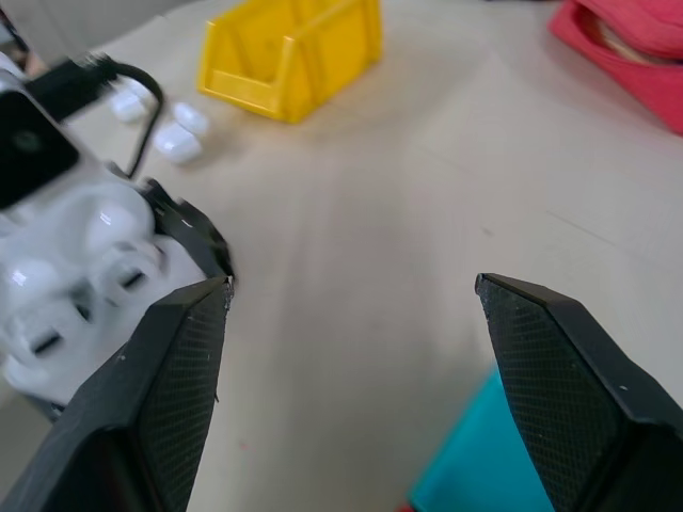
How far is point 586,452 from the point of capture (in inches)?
2.42

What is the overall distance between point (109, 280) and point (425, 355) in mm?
152

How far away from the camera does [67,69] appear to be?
6.43 inches

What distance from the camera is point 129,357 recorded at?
0.208 ft

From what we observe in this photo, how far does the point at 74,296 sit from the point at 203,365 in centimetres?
5.6

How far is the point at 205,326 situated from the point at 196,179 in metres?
0.291

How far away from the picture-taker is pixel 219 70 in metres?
0.395

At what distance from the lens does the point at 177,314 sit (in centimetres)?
7.2

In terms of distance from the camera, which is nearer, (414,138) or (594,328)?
(594,328)

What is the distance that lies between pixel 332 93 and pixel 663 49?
0.260 m

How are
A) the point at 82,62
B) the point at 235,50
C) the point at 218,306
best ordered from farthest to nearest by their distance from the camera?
the point at 235,50, the point at 82,62, the point at 218,306

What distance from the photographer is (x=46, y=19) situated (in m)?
0.839

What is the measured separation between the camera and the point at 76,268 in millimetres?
113

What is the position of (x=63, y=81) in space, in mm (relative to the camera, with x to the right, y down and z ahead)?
(-105, -68, 161)

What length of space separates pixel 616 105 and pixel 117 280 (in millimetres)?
371

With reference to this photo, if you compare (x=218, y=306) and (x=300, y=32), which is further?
(x=300, y=32)

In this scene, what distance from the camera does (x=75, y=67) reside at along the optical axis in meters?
0.165

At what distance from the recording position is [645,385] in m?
0.059

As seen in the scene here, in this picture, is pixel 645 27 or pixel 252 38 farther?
pixel 252 38

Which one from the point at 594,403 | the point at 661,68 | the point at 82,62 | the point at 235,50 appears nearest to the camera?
the point at 594,403

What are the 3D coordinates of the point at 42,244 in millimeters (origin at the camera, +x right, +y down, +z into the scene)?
(-80, -3, 114)

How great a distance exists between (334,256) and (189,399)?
0.201m

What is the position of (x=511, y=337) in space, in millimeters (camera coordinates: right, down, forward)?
(36, 17, 86)
